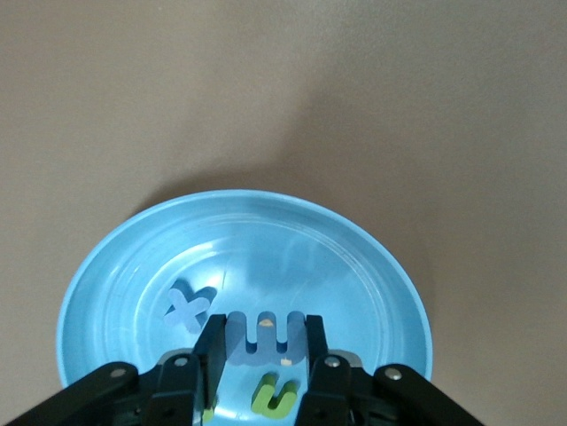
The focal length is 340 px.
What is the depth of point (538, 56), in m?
0.17
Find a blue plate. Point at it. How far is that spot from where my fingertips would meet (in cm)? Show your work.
Where the fingertips would meet: at (264, 346), depth ≈ 16.4 cm
Blue plate: at (252, 253), depth ≈ 18.8 cm
Ahead = object depth − fingertip depth = 18.8 − 16.4 = 2.4 cm
Right of the fingertips ≈ -0.8 cm
Down from the fingertips ≈ -4.2 cm
Straight-line distance = √(ahead² + right² + down²) = √(2.4² + (-0.8)² + (-4.2)²) = 4.9 cm
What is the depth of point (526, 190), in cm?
18.6
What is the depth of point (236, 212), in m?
0.18
